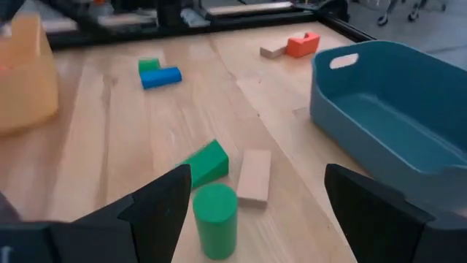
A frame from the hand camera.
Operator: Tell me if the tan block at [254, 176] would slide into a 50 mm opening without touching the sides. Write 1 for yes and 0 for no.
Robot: 1
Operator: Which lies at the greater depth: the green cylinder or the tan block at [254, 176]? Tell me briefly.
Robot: The tan block, I'd say.
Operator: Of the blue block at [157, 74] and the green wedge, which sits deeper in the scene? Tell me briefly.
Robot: The blue block is farther.
